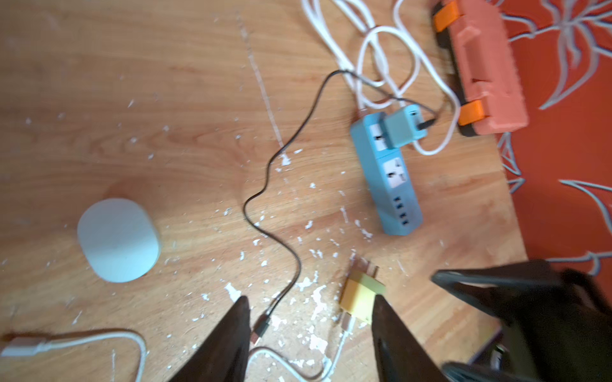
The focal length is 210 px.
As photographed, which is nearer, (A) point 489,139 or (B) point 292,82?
(B) point 292,82

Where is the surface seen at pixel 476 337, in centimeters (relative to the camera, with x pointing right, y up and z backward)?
(28.4, -24.5, -36.6)

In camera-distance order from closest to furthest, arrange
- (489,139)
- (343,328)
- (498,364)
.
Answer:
(343,328) → (498,364) → (489,139)

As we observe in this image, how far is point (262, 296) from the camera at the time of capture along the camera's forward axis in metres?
0.218

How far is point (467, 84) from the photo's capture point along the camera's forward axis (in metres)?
0.408

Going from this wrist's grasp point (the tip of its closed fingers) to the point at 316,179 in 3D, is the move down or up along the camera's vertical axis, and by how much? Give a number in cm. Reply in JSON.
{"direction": "up", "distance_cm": 5.6}

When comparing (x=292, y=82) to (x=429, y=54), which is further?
(x=429, y=54)

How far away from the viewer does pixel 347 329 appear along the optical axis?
0.238 m

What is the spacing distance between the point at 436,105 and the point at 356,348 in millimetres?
408

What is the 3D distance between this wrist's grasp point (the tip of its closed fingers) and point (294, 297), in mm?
154

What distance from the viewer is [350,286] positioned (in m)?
0.252

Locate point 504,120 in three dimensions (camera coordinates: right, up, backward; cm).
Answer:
(37.5, 11.5, -41.3)

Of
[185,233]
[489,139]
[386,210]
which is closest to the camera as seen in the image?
[185,233]

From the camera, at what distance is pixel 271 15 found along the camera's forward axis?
0.892 ft

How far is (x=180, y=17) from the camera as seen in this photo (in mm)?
220

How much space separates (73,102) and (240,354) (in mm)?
225

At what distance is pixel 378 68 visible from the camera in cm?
34.0

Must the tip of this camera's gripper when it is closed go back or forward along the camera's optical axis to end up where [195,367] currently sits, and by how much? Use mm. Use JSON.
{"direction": "back", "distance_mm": 34}

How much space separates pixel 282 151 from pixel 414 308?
0.927 feet

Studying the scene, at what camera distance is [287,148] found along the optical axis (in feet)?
0.837

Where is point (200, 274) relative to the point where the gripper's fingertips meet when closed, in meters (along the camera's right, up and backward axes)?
(-0.100, -0.027, -0.101)

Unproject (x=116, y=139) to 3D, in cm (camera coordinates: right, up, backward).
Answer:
(-16.5, 3.6, -18.3)

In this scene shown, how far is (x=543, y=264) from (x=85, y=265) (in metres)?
0.363

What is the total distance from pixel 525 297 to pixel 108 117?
14.95 inches

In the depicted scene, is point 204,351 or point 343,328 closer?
point 204,351

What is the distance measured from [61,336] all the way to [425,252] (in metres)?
0.404

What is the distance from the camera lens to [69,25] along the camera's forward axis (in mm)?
179
